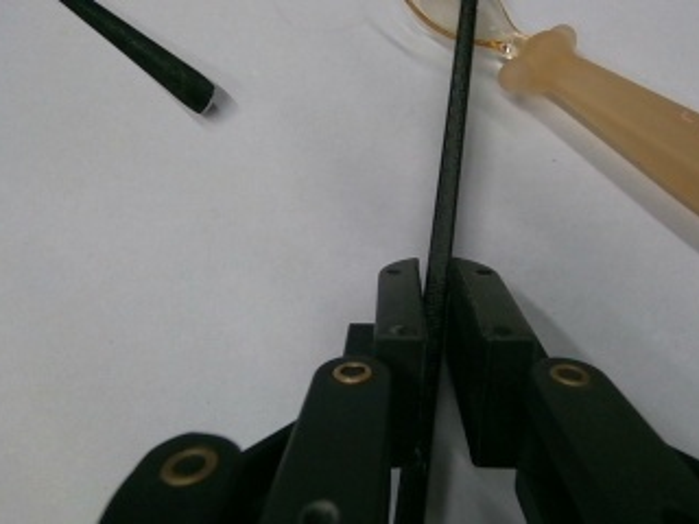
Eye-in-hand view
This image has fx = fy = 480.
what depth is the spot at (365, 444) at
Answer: 54 mm
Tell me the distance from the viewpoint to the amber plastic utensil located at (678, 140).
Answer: 102 mm
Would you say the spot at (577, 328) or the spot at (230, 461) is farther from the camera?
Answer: the spot at (577, 328)
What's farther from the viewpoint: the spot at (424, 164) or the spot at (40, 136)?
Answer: the spot at (40, 136)
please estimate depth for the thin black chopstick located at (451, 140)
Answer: 120 mm
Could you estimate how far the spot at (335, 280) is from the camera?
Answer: 116 mm
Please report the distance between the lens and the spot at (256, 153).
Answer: 133 mm
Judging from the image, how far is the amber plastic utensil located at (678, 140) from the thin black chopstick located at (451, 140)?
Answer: 52 mm
